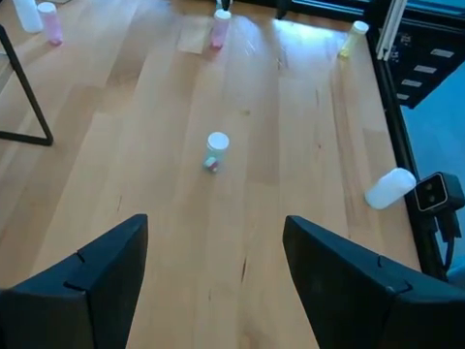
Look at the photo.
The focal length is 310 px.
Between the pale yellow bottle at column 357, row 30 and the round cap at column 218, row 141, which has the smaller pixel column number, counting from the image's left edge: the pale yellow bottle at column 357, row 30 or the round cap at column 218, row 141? the round cap
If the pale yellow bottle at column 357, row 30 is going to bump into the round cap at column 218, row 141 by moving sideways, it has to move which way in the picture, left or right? left
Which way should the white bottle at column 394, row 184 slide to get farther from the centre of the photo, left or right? right
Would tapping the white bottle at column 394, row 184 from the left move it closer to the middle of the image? no
